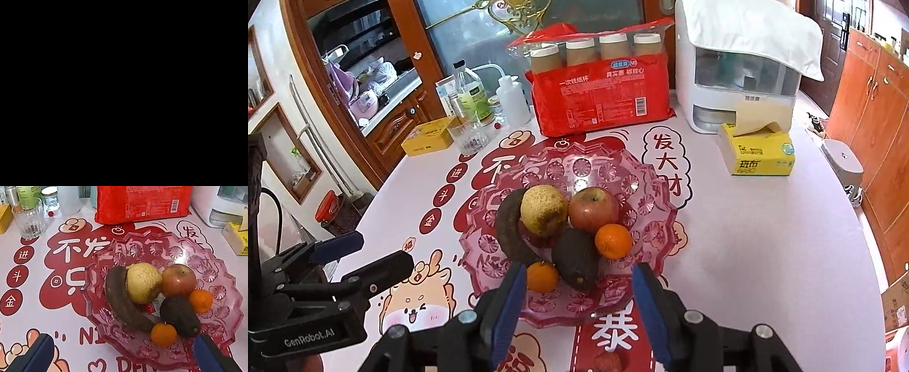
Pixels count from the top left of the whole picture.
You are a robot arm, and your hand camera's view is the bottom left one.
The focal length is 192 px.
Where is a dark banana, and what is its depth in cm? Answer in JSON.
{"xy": [120, 298], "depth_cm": 29.8}
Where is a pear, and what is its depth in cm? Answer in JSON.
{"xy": [143, 282], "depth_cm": 30.5}
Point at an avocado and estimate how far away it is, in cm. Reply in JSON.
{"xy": [179, 318], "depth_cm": 28.6}
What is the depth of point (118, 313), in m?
0.293
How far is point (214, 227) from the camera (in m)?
0.527
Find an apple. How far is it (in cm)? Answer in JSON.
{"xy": [178, 279], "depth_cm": 32.4}
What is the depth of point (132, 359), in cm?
22.9
